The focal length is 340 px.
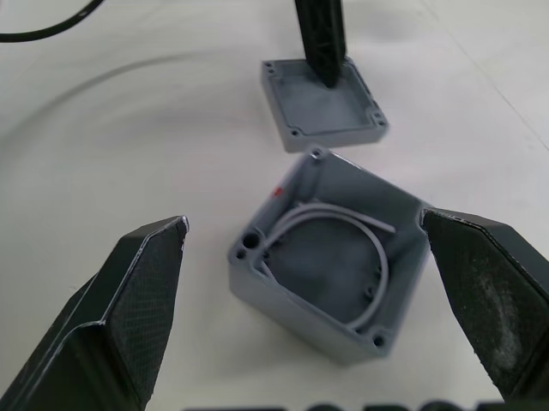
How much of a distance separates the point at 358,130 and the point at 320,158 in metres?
0.067

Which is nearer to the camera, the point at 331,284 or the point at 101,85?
the point at 331,284

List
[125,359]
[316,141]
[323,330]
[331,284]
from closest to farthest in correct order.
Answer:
[125,359] → [323,330] → [331,284] → [316,141]

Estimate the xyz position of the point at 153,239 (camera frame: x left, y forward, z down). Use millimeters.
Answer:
(28, 77, 8)

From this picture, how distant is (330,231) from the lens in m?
0.177

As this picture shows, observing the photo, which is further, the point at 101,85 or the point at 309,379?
the point at 101,85

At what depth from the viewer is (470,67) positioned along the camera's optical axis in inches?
11.09

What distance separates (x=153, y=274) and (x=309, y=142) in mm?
150

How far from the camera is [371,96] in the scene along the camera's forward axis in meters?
0.230

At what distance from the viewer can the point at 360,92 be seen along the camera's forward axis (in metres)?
0.232

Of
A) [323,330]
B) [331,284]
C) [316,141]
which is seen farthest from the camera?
[316,141]

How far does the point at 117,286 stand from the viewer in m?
0.063

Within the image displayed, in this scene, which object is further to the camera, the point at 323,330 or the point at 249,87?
the point at 249,87

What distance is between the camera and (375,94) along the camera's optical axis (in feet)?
0.797

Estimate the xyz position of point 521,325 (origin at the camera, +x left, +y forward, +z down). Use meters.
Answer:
(-0.045, 0.063, 0.023)

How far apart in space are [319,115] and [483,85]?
15.0cm

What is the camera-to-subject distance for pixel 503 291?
6.8 cm

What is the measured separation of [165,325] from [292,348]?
0.079 m

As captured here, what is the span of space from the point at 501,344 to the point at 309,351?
0.091 m

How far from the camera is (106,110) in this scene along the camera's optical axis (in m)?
0.201

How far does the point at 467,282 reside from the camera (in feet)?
0.262

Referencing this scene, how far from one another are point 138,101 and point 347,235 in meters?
0.149

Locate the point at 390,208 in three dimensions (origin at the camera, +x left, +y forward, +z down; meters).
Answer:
(-0.053, 0.162, 0.002)
